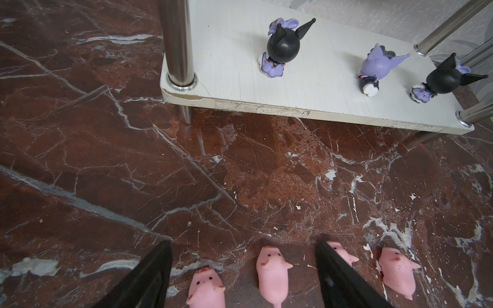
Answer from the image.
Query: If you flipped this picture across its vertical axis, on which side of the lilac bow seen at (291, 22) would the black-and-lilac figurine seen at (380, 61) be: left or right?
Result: left
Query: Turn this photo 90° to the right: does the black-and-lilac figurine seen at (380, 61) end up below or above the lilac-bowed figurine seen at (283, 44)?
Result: below
